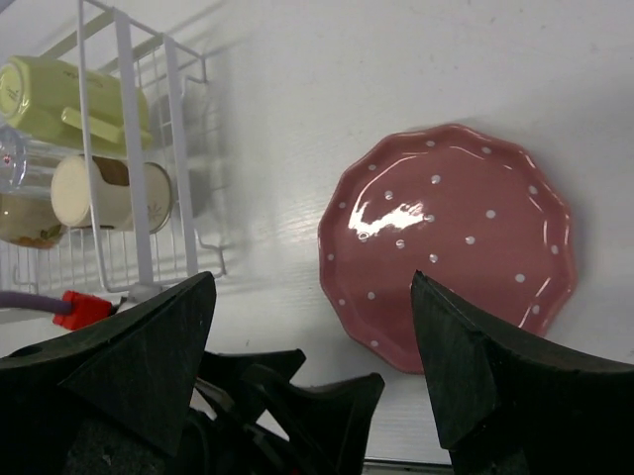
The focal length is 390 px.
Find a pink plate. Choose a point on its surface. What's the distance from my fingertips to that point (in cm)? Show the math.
Where the fingertips would meet: at (310, 283), depth ≈ 14.9 cm
Pink plate: at (450, 202), depth ≈ 30.9 cm
Ahead = object depth − fingertip depth = 30.9 − 14.9 = 16.0 cm
Right of the fingertips ≈ 10.5 cm
Down from the fingertips ≈ -4.5 cm
Distance = √(ahead² + right² + down²) = √(16.0² + 10.5² + (-4.5)²) = 19.7 cm
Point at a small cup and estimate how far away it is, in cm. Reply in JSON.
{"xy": [69, 187], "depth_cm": 34.5}
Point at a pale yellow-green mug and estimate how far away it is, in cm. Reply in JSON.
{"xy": [38, 86], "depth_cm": 33.3}
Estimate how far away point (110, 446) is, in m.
0.080
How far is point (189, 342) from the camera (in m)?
0.125
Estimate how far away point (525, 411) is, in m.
0.064
